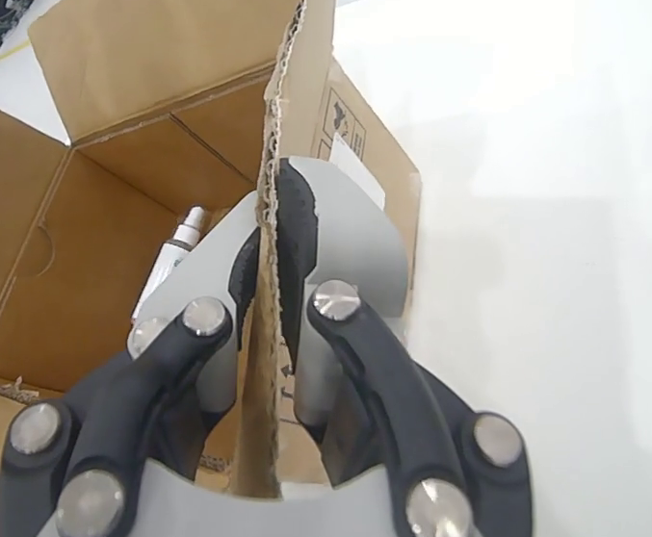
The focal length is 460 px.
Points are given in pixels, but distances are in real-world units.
How much distance lies between point (362, 344) and point (638, 68), point to point? No need to be exact. 35 centimetres.
Which is farther away in this picture, point (362, 344) or point (599, 285)? Point (599, 285).
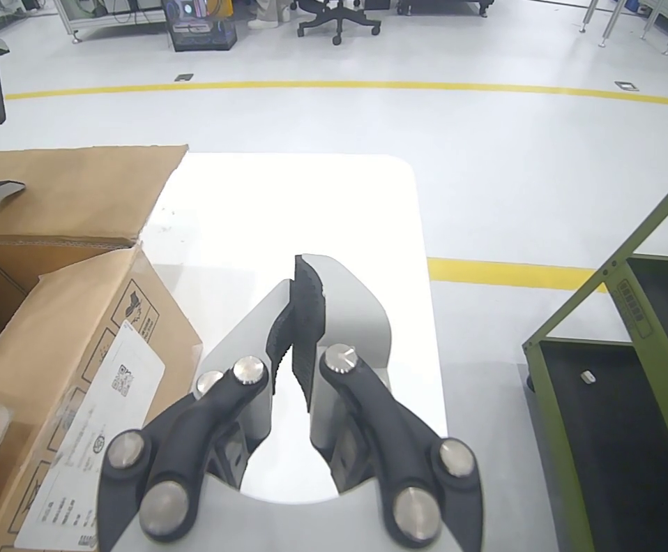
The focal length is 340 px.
How much distance lies between point (589, 49) and point (618, 505), point to point? No need to be exact. 291 centimetres.
Which is farther away in this picture, point (431, 266) or point (278, 122)? Point (278, 122).
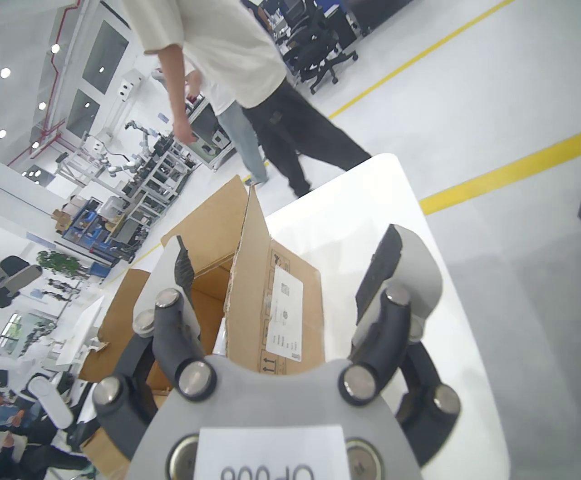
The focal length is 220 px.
How much distance lies between point (74, 238) and point (47, 102), point to point? No need to be exact. 311 centimetres.
Which is farther away in this picture, point (418, 150) or point (389, 52)? Point (389, 52).
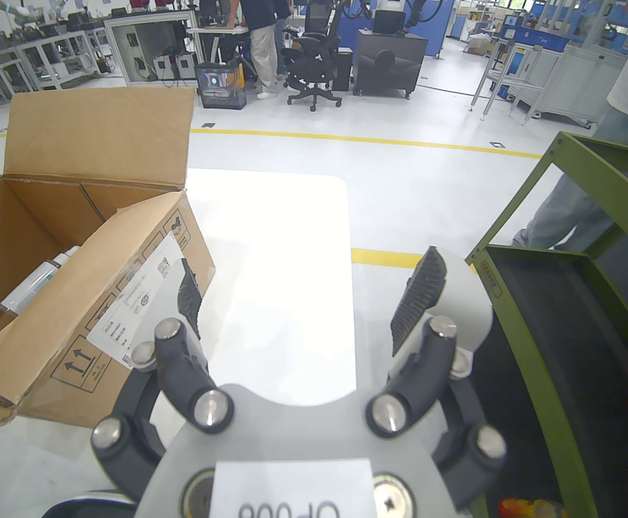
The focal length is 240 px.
How much distance lies between point (192, 258) and point (223, 76), point to point? No need to be exact. 289 centimetres.
Which is farther away in this picture, point (192, 258) or point (153, 36)? Point (153, 36).
